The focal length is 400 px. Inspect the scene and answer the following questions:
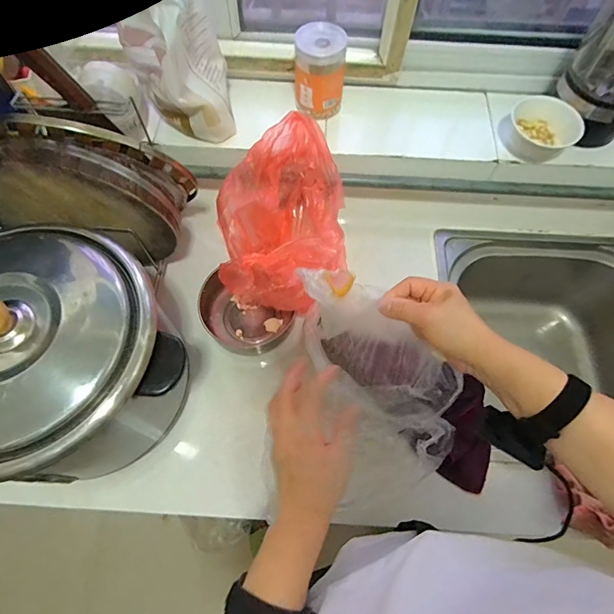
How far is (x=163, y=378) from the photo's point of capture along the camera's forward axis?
43.2cm

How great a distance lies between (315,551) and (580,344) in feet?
2.366

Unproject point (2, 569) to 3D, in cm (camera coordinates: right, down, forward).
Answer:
(-95.1, 82.0, 126.0)

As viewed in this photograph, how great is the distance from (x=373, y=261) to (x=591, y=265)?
0.395 meters

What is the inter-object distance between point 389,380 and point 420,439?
0.291ft

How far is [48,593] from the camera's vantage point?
131.4 cm

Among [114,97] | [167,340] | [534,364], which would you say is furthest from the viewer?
[114,97]

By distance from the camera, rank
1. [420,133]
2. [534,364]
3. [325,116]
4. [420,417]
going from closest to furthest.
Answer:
[534,364] < [420,417] < [325,116] < [420,133]

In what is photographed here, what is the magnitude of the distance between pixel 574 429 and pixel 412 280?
0.200 m

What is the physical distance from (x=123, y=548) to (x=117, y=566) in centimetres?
5.5

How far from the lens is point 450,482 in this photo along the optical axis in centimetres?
56.1

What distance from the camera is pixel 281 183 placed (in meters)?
0.675

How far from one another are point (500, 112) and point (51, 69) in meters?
0.703

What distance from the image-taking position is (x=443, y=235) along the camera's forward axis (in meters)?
0.720

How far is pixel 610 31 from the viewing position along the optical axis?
61.0 cm

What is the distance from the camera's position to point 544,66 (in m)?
0.704

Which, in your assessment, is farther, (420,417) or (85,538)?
(85,538)

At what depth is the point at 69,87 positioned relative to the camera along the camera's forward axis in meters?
0.489

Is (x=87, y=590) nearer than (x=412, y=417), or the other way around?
(x=412, y=417)

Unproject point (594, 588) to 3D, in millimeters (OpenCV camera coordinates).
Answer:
(185, 181, 260)

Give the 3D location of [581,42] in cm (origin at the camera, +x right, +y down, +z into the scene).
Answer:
(44.4, -42.8, 65.3)

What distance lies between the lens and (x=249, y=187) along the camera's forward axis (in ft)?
2.043
